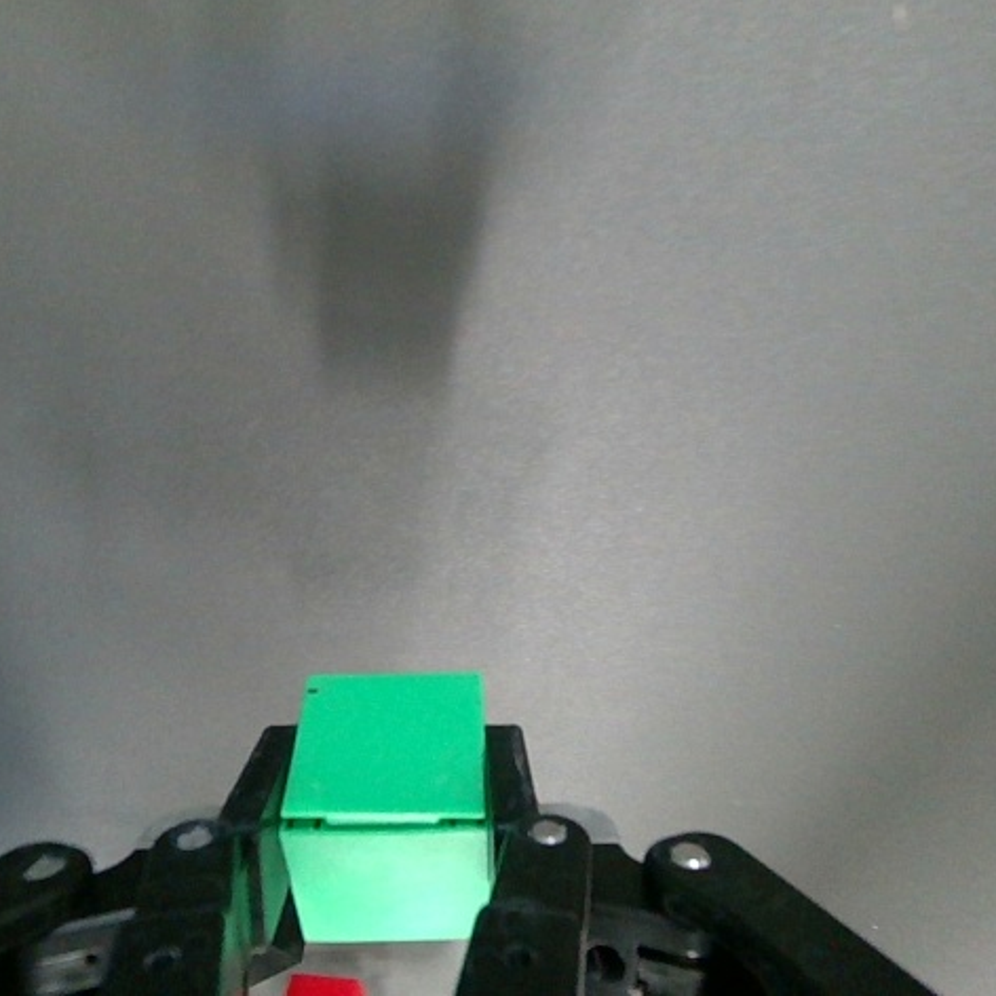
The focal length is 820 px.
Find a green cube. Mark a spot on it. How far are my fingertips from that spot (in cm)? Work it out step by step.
Where the fingertips would meet: pixel (394, 807), depth: about 16.4 cm
Green cube: pixel (385, 832), depth: about 12.9 cm
Forward = object depth - fingertip depth = 12.9 - 16.4 = -3.5 cm
Right of the fingertips: about 0.1 cm
Down from the fingertips: about -1.0 cm
Total distance = sqrt(forward^2 + right^2 + down^2) = sqrt((-3.5)^2 + 0.1^2 + (-1.0)^2) = 3.6 cm
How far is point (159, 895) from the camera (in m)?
0.100
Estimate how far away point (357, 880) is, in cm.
13.4
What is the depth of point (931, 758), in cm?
28.8
